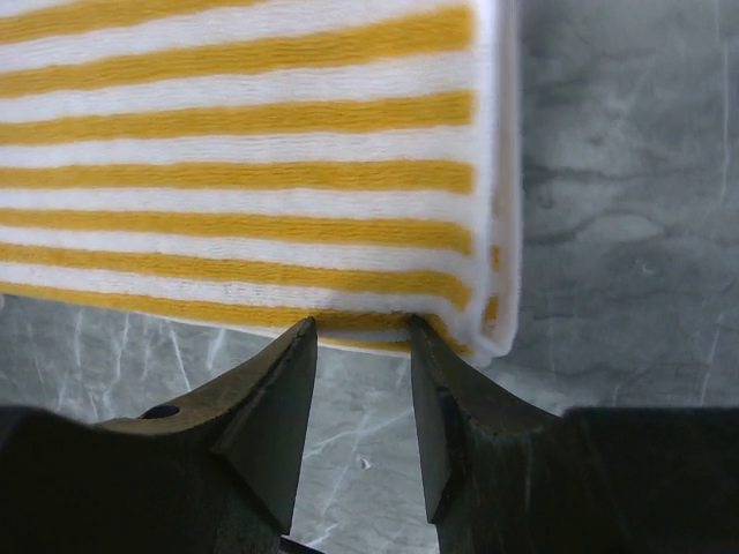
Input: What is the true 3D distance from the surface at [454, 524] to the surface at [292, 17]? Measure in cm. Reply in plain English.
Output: About 13.4 cm.
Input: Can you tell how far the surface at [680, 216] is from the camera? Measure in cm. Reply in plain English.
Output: 11.6 cm.
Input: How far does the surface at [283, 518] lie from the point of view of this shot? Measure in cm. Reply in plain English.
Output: About 10.0 cm from the camera.
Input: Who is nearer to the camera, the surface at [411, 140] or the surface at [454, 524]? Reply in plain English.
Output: The closer one is the surface at [454, 524].
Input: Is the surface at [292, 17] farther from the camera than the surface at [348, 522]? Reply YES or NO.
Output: NO
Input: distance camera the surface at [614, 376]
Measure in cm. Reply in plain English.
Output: It's roughly 14.0 cm from the lens.
